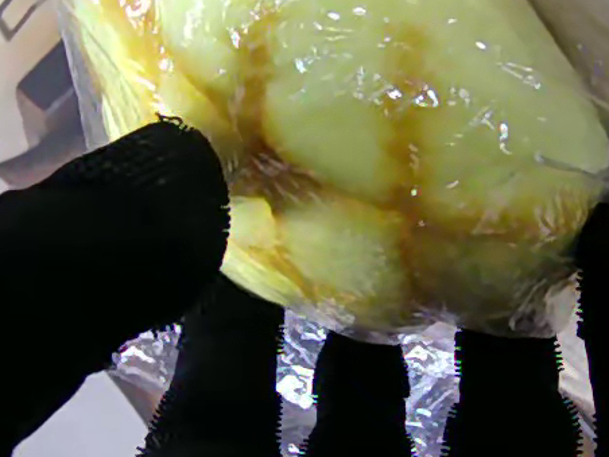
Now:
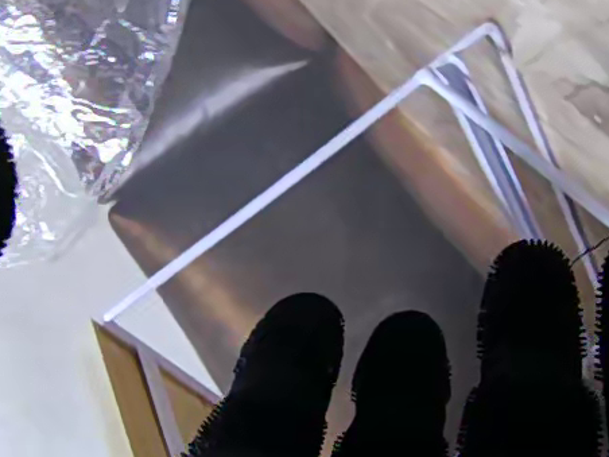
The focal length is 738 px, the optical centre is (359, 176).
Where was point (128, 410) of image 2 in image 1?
out of view
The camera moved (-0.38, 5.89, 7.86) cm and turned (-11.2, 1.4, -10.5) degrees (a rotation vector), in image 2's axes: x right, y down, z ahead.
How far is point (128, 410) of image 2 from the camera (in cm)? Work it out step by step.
Same point in image 1: out of view, so can't triangulate
Estimated depth ≈ 23.6 cm
